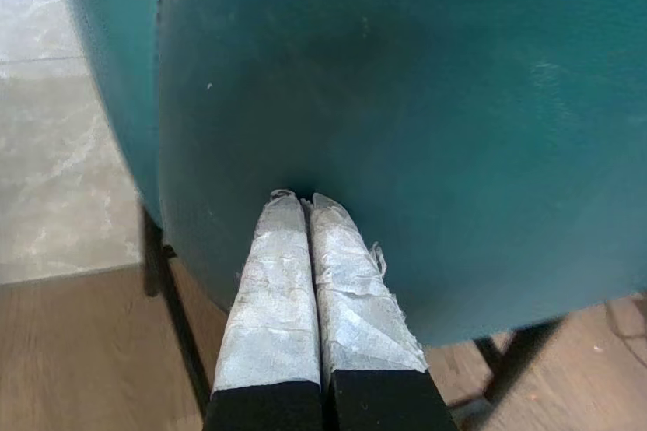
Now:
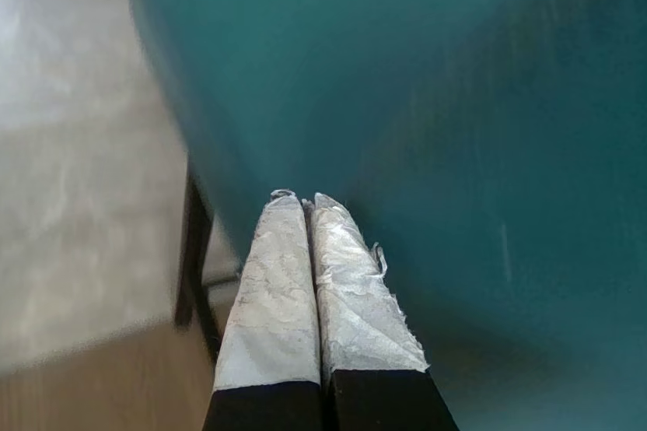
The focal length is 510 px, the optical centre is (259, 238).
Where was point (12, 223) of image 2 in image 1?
[40, 158]
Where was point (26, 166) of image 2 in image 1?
[62, 110]
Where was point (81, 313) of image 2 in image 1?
[86, 245]
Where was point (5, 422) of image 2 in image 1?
[2, 326]
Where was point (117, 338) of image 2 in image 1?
[114, 270]
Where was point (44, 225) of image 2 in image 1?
[69, 163]
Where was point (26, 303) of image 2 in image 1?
[39, 228]
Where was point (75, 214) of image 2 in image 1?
[98, 157]
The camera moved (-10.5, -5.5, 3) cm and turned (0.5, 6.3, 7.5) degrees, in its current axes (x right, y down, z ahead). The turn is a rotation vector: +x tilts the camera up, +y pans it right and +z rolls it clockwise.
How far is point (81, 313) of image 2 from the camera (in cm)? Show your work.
Match in image 1: (86, 245)
Lens distortion: small
Without the rotation = (86, 245) rotated by (-0.5, -6.3, -7.5) degrees = (24, 277)
Disparity in x = 24 - 81 = -57 px
Pixels from centre = 24 - 259 = -235 px
Depth = (focal length × move right - pixels from centre × move ahead) / disparity = (510 × (-10.5) - (-235) × 3) / (-57) = (-5355 - (-705)) / (-57) = -4650 / (-57) = 81.6 cm
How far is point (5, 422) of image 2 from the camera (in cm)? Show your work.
Match in image 1: (2, 326)
Lens distortion: small
Without the rotation = (2, 326) rotated by (-0.5, -6.3, -7.5) degrees = (-58, 375)
Disparity in x = -58 - 5 = -63 px
Pixels from centre = -58 - 259 = -317 px
Depth = (focal length × move right - pixels from centre × move ahead) / disparity = (510 × (-10.5) - (-317) × 3) / (-63) = (-5355 - (-951)) / (-63) = -4404 / (-63) = 69.9 cm
